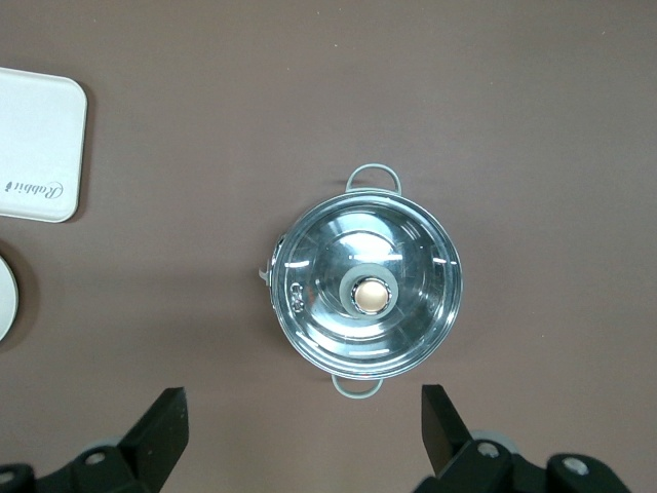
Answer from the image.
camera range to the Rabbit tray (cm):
60.6
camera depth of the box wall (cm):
can't see any box wall
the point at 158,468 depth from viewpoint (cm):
12.4
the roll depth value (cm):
not visible
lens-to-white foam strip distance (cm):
not in view
